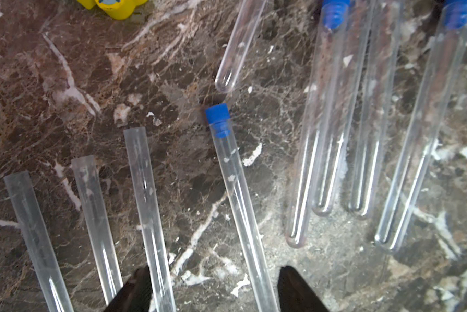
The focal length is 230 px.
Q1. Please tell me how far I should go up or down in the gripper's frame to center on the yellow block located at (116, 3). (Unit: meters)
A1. up: 0.098 meters

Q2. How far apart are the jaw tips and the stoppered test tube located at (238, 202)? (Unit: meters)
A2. 0.077 meters

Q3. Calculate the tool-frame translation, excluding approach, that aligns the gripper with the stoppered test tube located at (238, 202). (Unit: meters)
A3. right: 0.019 meters, then down: 0.022 meters

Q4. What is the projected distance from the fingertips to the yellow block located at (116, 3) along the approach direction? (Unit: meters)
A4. 0.116 meters

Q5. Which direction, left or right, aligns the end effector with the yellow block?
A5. left

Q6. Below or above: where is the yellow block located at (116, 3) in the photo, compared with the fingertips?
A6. above

